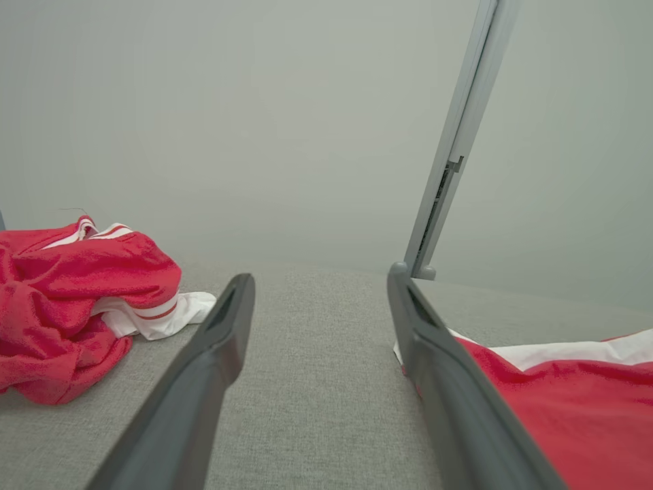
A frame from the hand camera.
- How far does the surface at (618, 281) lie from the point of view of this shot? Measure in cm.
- about 82.9 centimeters
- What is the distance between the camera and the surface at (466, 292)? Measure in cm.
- about 44.6 centimeters
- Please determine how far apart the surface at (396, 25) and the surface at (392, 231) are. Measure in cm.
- about 40.0 centimeters
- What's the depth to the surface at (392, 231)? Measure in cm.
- about 77.1 centimeters
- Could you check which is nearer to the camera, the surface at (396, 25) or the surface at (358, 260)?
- the surface at (396, 25)
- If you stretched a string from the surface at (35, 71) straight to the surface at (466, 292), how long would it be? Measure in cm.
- about 85.0 centimeters
